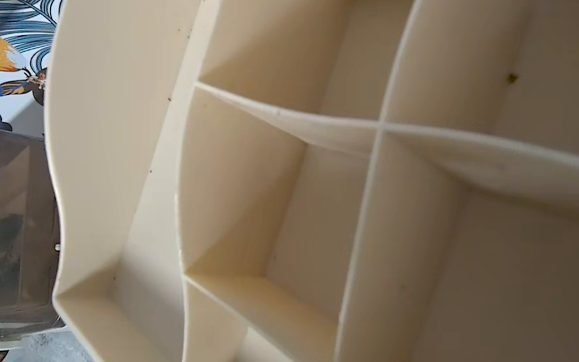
### Next: depth of point (0, 127) minus depth of point (39, 241). (Unit: cm)
Roughly 24.5 centimeters farther from the camera.

### Please tell me the depth of point (32, 182) as seen from the camera. (Unit: cm)
40.9 centimeters or so.

### Measure how far point (158, 38) and point (382, 126) are from each other. (Unit: cm)
It comes to 13.8 centimeters.

### How much more distant from the viewpoint is point (75, 54) than point (382, 126) in cm?
Roughly 8.3 centimeters farther from the camera.

